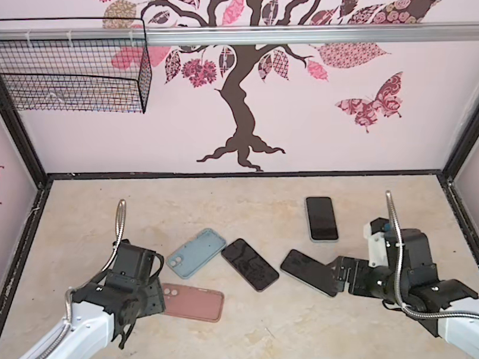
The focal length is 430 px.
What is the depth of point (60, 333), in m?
0.526
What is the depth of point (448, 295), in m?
0.615
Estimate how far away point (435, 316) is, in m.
0.602
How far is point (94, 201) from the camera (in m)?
1.182
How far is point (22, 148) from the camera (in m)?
1.144
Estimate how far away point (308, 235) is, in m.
1.100
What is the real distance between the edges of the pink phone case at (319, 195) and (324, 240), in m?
0.137
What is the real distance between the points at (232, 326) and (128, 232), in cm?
36.9
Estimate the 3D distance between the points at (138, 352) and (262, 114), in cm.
67.4
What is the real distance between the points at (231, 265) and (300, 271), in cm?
16.5
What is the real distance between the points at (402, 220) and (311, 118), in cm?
36.3
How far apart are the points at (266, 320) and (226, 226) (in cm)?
27.9
